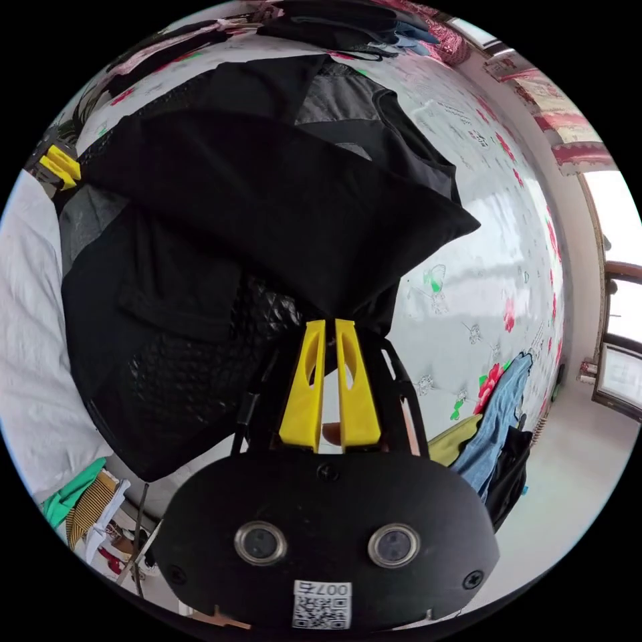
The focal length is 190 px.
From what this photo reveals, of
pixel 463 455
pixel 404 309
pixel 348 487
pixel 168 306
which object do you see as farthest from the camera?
pixel 463 455

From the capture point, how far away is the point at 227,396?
163mm

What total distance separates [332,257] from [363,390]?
0.447 ft

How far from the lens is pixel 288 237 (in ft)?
0.513

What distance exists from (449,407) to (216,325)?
0.357m

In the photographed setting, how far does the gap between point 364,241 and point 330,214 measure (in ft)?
0.145

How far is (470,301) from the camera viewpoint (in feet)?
0.795

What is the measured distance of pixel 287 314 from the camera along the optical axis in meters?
0.161

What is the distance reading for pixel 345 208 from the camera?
17.0 cm

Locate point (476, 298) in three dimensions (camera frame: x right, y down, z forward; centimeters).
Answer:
(25.5, -4.7, 24.6)

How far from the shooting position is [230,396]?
16.4cm

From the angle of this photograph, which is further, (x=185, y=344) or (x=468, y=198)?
(x=468, y=198)

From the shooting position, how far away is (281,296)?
159mm

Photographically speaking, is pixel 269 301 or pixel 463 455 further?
pixel 463 455

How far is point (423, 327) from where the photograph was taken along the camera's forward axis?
0.725ft

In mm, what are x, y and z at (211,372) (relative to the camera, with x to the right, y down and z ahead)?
(-104, 42, 157)

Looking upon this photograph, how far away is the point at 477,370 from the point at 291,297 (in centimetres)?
34.6

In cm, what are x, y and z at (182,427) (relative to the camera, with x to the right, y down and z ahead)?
(-15.3, 11.0, 15.4)

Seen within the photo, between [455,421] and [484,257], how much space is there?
0.305 metres

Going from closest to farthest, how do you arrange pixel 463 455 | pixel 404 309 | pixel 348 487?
pixel 348 487
pixel 404 309
pixel 463 455

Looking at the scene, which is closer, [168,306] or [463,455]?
[168,306]

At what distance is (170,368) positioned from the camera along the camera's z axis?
0.145m
